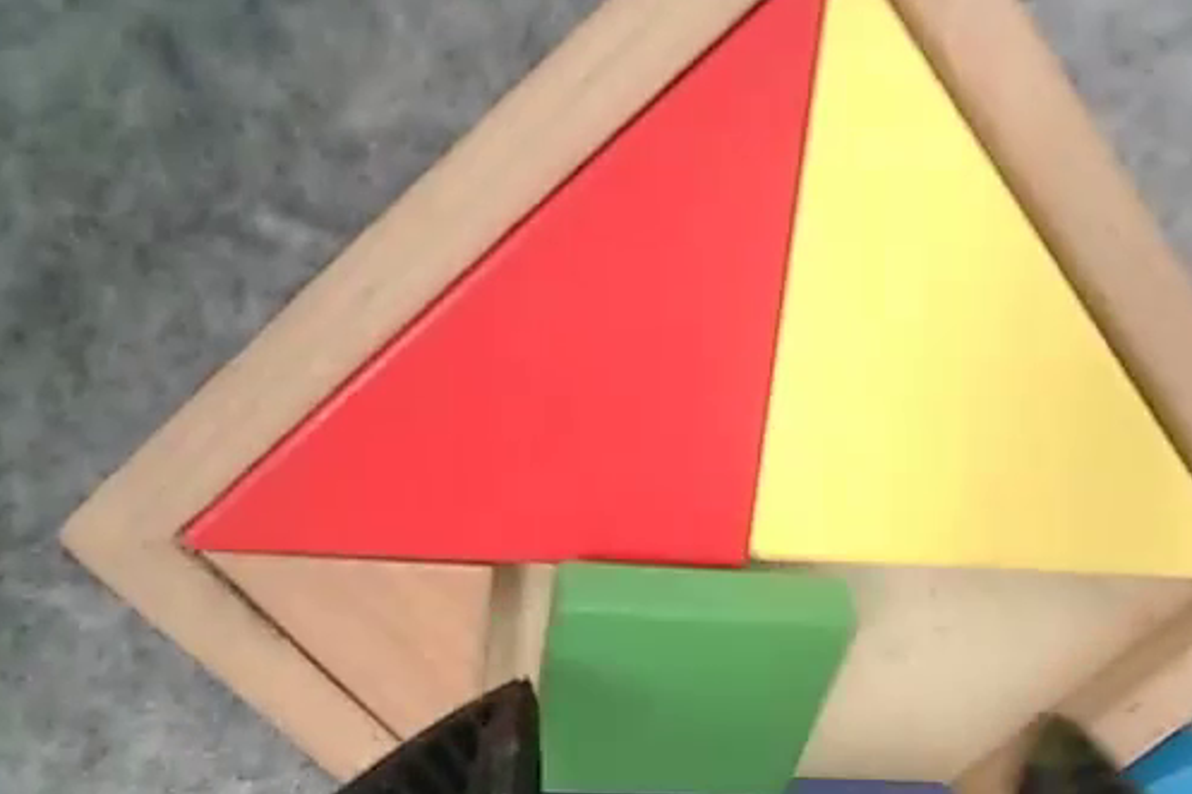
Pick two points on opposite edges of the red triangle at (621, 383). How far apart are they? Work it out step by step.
Physical size ~ 4.6 cm
Endpoints: (497, 248), (749, 524)
Size in the image = sqrt((749 - 497)**2 + (524 - 248)**2) = 374 px
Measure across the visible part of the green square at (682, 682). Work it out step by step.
Physical size ~ 3.6 cm
Endpoints: (543, 677), (828, 688)
Size in the image = sqrt((828 - 543)**2 + (688 - 677)**2) = 285 px
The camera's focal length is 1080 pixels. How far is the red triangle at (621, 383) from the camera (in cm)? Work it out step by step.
Depth = focal length * physical size / size in the image = 1080 * 4.6 / 374 = 13.3 cm
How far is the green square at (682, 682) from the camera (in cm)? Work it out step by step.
Depth = focal length * physical size / size in the image = 1080 * 3.6 / 285 = 13.6 cm
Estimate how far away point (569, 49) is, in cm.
11.9
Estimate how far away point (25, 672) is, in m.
0.15
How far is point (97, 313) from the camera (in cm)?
13.2
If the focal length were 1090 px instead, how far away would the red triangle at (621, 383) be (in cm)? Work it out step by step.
Depth = focal length * physical size / size in the image = 1090 * 4.6 / 374 = 13.4 cm
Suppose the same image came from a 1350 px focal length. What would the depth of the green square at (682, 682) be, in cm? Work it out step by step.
Depth = focal length * physical size / size in the image = 1350 * 3.6 / 285 = 17.1 cm
